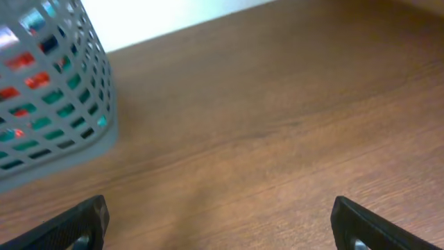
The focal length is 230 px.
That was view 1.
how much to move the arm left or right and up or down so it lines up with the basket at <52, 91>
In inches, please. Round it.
7 inches to the left and 0 inches up.
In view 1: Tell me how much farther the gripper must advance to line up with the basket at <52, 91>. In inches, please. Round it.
Approx. 7 inches.
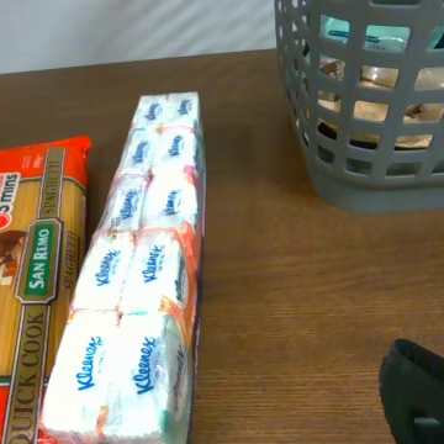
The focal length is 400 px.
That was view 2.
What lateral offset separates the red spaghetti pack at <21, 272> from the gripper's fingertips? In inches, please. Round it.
4 inches to the left.
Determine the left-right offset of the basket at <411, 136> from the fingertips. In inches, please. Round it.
6 inches to the right.
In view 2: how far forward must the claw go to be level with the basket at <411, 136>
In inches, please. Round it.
Approx. 7 inches.
